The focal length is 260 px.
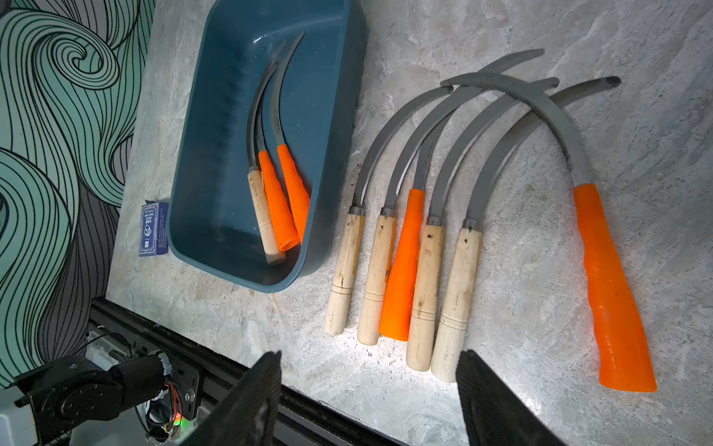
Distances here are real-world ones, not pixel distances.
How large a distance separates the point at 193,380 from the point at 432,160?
45.0 cm

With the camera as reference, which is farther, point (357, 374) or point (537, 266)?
point (357, 374)

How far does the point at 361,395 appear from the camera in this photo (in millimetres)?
286

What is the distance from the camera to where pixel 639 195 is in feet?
0.65

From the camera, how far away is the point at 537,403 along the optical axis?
0.21 metres

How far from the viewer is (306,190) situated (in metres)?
0.33

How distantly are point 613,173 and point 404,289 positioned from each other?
20.0 cm

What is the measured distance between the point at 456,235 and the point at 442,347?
9.9cm

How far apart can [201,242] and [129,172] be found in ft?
1.17

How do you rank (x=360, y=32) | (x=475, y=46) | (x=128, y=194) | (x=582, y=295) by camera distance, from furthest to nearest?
(x=128, y=194), (x=360, y=32), (x=475, y=46), (x=582, y=295)

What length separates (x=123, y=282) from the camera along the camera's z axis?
53.9cm

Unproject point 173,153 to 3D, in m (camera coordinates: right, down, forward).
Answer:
(-0.354, -0.127, 0.506)

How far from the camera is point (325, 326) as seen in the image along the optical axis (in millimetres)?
288

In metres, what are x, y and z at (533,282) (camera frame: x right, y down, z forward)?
(0.157, 0.048, 0.223)

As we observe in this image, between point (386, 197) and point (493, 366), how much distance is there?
0.595 ft

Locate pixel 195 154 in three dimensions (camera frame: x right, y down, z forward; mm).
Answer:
(-237, -94, 384)

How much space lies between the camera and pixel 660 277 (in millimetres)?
189

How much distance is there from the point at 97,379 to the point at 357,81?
0.49 metres

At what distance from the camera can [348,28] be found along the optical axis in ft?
0.87

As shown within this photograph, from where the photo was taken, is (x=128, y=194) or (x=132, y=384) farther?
(x=128, y=194)

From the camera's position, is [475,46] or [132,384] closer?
[475,46]

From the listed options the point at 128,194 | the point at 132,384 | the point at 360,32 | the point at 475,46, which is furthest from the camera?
the point at 128,194

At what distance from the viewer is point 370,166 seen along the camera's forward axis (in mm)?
296
